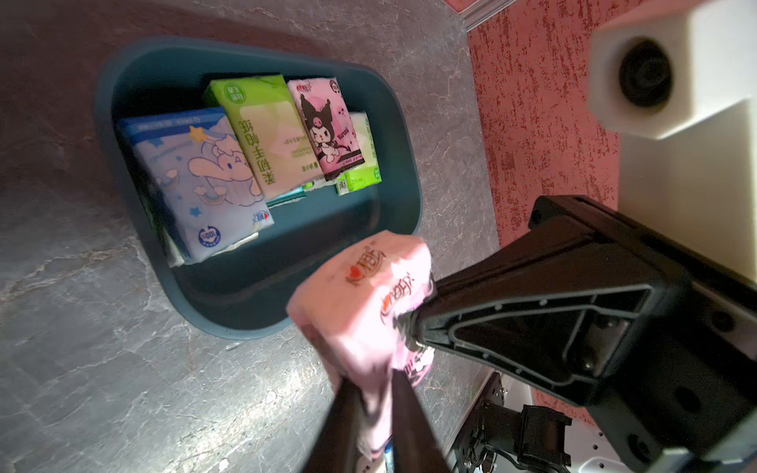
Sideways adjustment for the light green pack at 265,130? From here, 7.3 cm to the left.
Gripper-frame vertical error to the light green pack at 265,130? Shift 6.6 cm up to line up.
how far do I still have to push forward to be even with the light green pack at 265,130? About 12.6 cm, forward only.
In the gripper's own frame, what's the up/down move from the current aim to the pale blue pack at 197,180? It's 4.7 cm up.
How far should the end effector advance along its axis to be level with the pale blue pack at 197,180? Something like 7.9 cm.
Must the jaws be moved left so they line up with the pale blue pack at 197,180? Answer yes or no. yes
